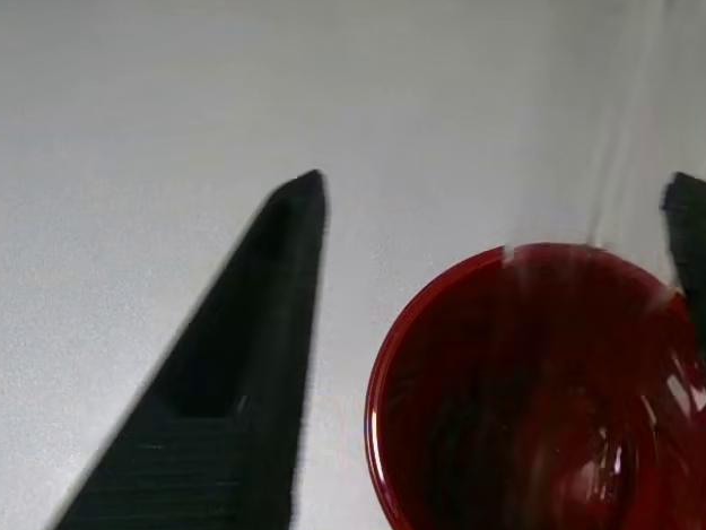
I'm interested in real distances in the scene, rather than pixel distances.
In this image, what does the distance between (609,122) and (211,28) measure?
0.592 ft

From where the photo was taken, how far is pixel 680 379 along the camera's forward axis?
174 millimetres

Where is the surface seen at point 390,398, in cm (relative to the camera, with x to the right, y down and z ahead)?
(0.9, 3.1, 17.4)

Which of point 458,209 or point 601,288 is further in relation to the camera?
point 458,209

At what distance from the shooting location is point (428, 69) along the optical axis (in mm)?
307

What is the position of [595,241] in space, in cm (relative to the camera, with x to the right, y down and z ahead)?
(9.2, -0.9, 26.7)

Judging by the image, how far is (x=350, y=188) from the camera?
290mm

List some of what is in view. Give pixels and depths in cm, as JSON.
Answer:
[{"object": "dark red cup", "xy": [555, 428], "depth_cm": 23.2}]

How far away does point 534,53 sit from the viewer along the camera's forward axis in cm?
30.3

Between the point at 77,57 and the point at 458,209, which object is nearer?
the point at 458,209

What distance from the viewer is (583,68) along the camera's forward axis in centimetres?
29.7

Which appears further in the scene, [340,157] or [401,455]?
[340,157]

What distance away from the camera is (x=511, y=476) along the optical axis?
0.757ft

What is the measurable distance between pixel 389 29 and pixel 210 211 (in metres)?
0.11

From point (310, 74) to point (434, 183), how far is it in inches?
3.01

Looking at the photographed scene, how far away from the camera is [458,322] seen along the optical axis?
0.626ft

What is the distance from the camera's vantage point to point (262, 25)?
32.8cm

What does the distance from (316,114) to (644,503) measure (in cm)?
19.3
